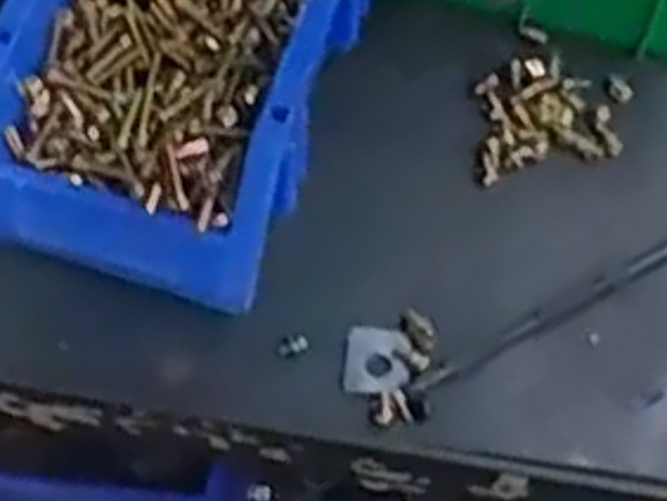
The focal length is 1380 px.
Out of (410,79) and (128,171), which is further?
(410,79)

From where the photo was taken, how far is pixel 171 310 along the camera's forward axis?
0.48 metres

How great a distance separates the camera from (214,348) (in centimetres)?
47.2

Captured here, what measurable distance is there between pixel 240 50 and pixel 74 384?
4.95 inches

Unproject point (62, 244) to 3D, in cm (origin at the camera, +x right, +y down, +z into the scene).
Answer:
(-9.1, -0.2, 46.3)

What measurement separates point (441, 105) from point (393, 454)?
13.9 cm

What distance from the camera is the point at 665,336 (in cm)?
48.1

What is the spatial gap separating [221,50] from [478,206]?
111mm

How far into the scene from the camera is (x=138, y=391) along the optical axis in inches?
18.22

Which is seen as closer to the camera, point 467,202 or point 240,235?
point 240,235

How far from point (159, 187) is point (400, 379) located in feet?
0.34

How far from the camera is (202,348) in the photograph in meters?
0.47

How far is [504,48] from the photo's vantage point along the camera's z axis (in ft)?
1.74

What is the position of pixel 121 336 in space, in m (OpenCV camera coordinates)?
(-0.073, 0.030, 0.473)

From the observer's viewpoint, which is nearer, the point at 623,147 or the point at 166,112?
the point at 166,112

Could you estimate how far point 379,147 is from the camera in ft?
1.69

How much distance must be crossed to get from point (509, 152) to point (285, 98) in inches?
4.26

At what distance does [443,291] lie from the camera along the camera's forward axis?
48.6 centimetres

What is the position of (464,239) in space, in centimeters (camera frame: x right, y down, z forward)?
(4.7, -0.4, 49.8)

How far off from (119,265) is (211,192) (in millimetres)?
43

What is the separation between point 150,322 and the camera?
1.560 ft
